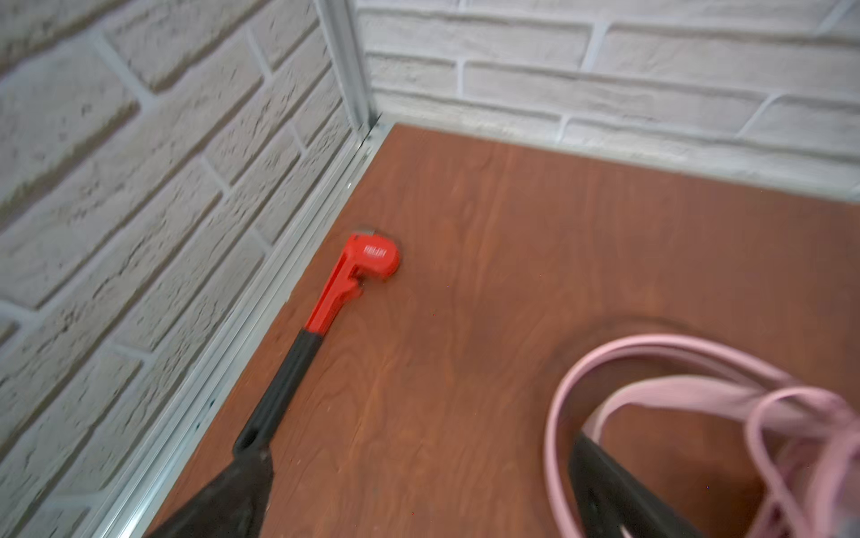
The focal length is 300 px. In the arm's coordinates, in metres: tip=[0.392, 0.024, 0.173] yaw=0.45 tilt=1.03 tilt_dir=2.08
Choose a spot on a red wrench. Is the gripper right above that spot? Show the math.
Red wrench: at (372, 256)
Where the gripper would land: (439, 473)
Offset right in the picture ≈ -0.061 m
Offset up in the picture ≈ 0.179 m
Picture right, in the arm's axes = (cos(yaw), sin(yaw)) = (cos(0.45), sin(0.45)) = (0.900, 0.435)
Picture up, in the arm's axes = (-sin(yaw), cos(yaw)) = (-0.435, 0.900)
Move = offset right * picture right + offset up * picture up = -0.061 * (0.900, 0.435) + 0.179 * (-0.435, 0.900) = (-0.133, 0.135) m
Goal = tip + move = (0.392, 0.024) + (-0.133, 0.135) = (0.259, 0.159) m
Distance to move = sqrt((-0.133)^2 + 0.135^2) = 0.190 m
Lined up (within 0.02 m)? 0.190 >= 0.02, so no
